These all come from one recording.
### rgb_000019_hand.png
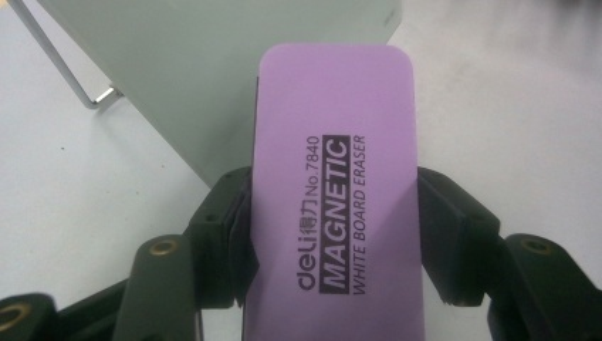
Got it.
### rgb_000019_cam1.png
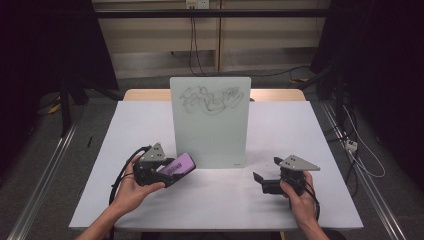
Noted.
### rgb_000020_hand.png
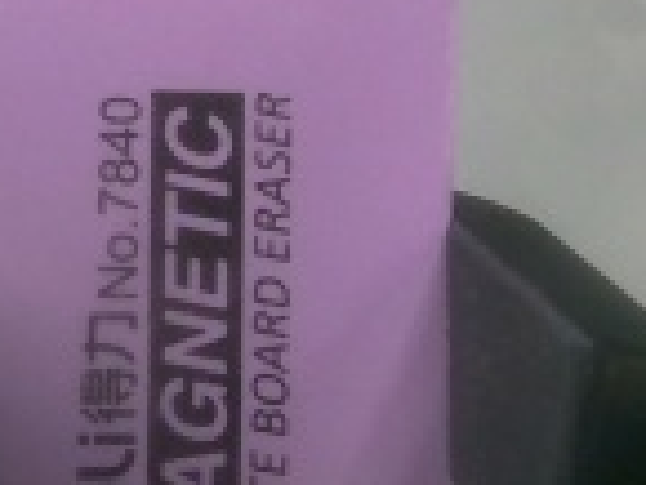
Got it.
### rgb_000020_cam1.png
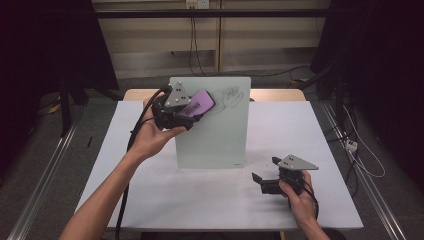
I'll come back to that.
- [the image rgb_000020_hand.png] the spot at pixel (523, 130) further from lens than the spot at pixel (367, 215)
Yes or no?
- yes
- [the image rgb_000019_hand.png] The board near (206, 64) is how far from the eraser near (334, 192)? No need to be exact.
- 76 mm
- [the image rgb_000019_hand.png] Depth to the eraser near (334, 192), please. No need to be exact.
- 81 mm
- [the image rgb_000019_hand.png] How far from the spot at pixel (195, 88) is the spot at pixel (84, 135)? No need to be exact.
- 130 mm
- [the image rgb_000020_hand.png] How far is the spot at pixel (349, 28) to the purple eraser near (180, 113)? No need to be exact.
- 17 mm
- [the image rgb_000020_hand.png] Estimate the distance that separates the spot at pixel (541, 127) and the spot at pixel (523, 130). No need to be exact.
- 6 mm
